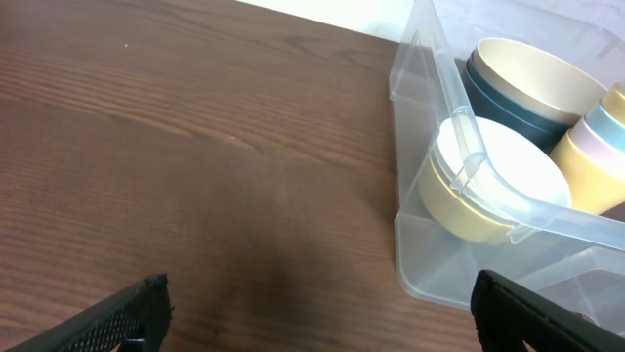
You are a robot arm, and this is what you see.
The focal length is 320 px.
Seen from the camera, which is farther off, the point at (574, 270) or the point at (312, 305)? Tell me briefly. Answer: The point at (312, 305).
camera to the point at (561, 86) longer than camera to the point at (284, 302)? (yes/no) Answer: yes
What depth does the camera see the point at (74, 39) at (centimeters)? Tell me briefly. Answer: The camera is 37.0 cm from the point at (74, 39).
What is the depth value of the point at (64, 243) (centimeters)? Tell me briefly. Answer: Looks like 21.5 cm.
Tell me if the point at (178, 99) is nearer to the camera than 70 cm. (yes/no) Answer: yes
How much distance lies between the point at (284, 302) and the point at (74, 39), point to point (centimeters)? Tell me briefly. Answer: 39.1 cm
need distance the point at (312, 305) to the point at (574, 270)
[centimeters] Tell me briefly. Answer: roughly 16.2 cm
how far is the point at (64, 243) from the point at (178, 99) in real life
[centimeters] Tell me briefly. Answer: It comes to 18.3 cm.
